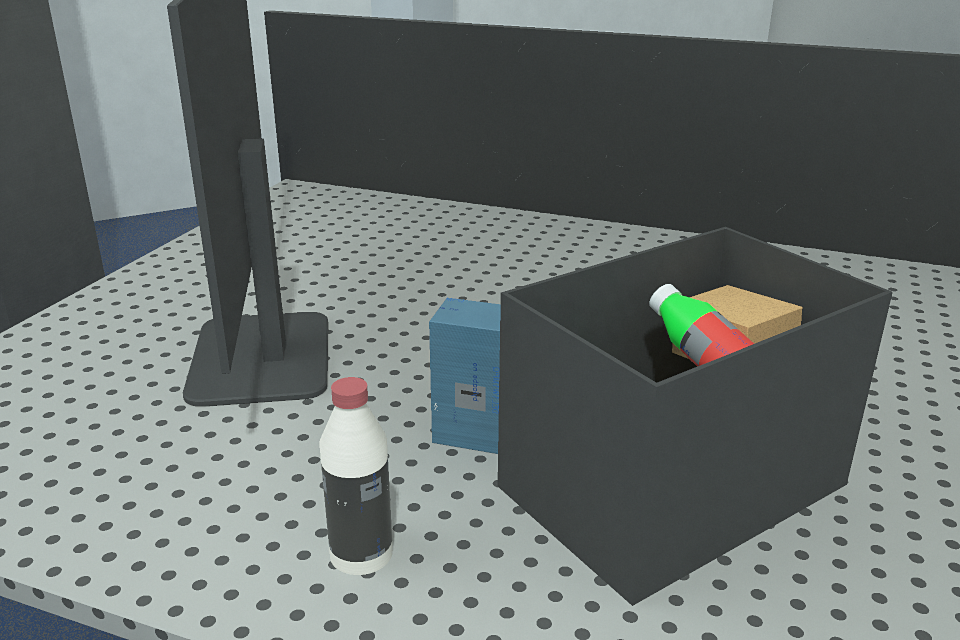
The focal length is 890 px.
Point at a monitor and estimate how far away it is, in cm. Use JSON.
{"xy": [237, 221], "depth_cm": 96.5}
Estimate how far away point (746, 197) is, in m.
1.49
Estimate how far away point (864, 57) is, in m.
1.33
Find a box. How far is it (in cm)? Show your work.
Position in the image: (465, 374)
Endpoints: (462, 447), (465, 300)
Size in pixels = sqrt((465 - 462)^2 + (447 - 300)^2) = 147 px
Real size: about 16.1 cm
Distance = focal length * real size / size in pixels = 890 * 16.1 / 147 = 97.5 cm
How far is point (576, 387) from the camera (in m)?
0.75
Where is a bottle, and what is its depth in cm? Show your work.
Position in the image: (356, 482)
Endpoints: (323, 478), (388, 473)
Size in pixels = sqrt((388 - 323)^2 + (478 - 473)^2) = 65 px
Real size: about 5.5 cm
Distance = focal length * real size / size in pixels = 890 * 5.5 / 65 = 75.3 cm
